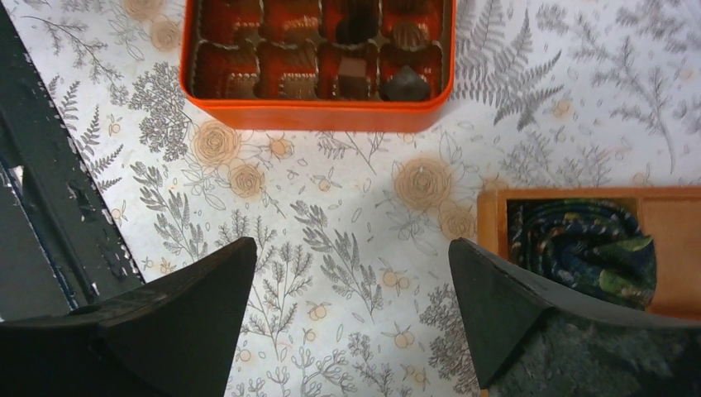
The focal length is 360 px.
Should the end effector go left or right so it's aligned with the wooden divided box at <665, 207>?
Right
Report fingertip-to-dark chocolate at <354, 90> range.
Roughly 157 mm
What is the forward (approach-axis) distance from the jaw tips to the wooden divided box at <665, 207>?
Roughly 84 mm
